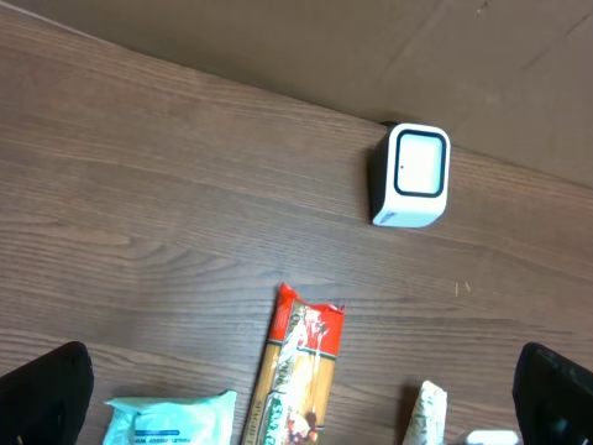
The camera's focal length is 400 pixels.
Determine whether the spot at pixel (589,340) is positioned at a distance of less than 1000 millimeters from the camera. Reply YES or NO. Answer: YES
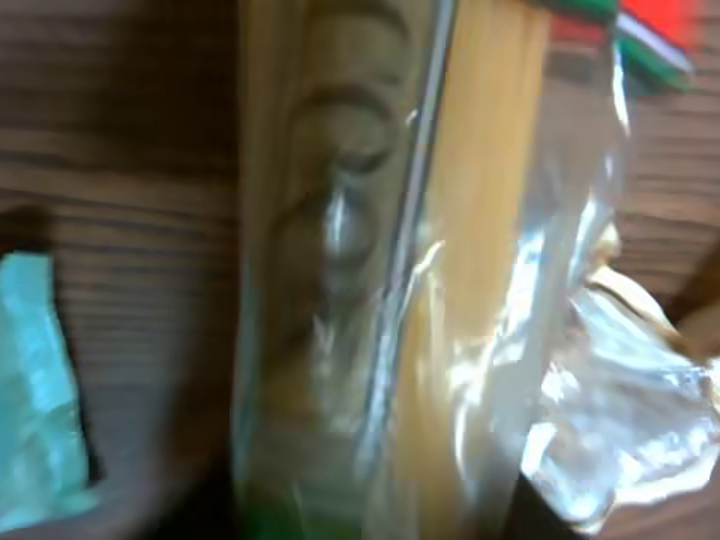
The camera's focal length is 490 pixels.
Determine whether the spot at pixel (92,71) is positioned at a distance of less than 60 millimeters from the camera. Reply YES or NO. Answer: NO
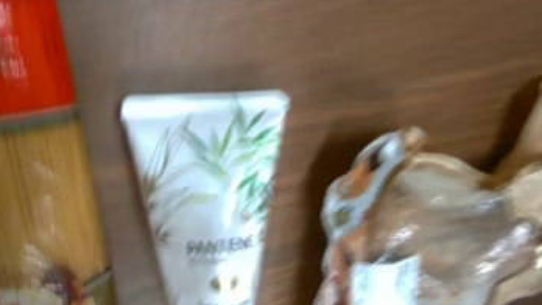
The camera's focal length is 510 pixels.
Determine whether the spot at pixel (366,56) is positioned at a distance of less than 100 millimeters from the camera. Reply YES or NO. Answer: NO
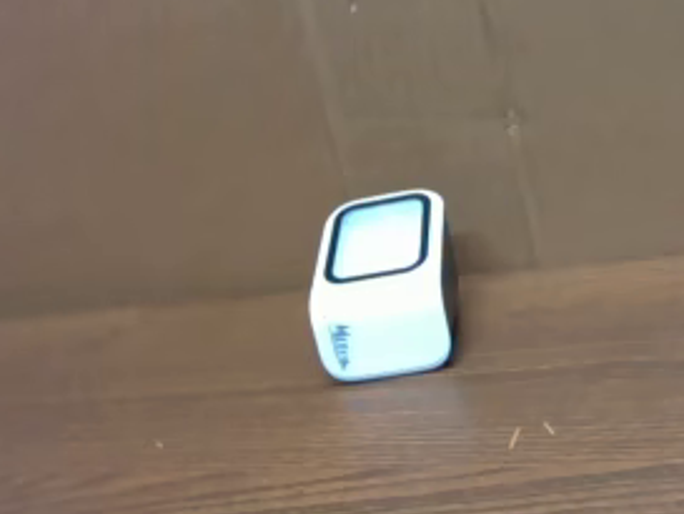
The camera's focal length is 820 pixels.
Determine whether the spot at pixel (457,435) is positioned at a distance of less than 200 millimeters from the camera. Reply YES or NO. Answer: NO
